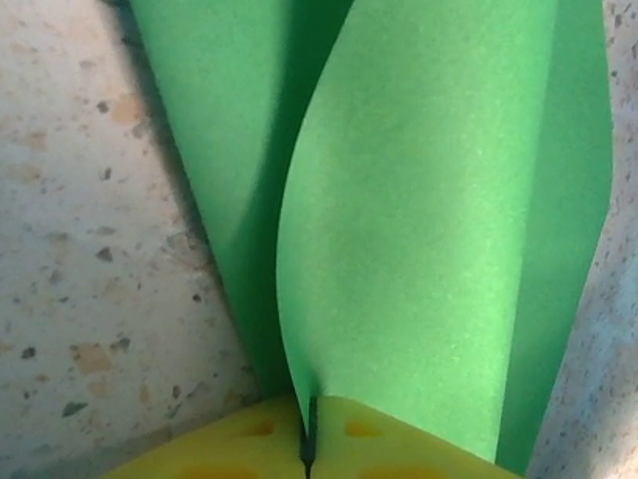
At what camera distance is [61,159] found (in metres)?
0.061

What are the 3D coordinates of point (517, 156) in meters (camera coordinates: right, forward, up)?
(0.031, 0.096, 0.013)

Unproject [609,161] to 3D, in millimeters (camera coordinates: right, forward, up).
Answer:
(62, 131, 17)

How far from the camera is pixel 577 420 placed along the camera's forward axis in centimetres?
17.9

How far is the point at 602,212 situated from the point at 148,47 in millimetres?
111

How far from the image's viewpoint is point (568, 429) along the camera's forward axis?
176mm

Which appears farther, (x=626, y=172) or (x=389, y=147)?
(x=626, y=172)

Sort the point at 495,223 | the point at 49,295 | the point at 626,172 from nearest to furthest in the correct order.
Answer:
the point at 49,295 < the point at 495,223 < the point at 626,172

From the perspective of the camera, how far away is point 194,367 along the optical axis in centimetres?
8.1

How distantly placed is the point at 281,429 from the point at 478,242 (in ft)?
0.139

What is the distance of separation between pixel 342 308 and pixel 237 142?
3.0 centimetres

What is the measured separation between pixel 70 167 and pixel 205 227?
18 mm

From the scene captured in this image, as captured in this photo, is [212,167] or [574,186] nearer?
[212,167]

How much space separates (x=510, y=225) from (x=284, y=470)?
55 mm

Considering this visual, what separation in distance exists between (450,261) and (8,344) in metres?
0.062

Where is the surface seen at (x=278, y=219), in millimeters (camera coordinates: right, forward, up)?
(-5, 79, 3)

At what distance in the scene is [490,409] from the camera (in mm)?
116

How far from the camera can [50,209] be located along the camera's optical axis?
0.204 ft

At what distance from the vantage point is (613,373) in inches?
7.46

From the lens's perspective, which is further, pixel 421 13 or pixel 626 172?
pixel 626 172

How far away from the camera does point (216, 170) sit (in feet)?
0.236

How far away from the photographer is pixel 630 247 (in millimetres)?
171

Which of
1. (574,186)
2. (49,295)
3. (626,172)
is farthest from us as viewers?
(626,172)
